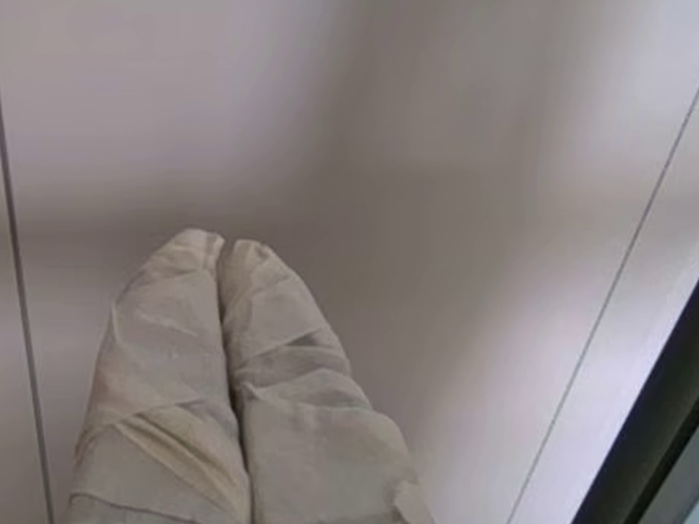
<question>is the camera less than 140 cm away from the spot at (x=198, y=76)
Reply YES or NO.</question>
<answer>YES</answer>
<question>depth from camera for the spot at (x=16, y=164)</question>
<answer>68.8 cm</answer>
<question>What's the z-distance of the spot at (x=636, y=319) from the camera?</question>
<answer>92.6 cm</answer>
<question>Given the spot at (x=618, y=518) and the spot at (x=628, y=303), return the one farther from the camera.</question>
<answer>The spot at (x=618, y=518)</answer>
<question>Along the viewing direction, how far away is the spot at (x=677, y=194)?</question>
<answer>83.4 cm</answer>
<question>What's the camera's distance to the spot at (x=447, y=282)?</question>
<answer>85.2 cm</answer>
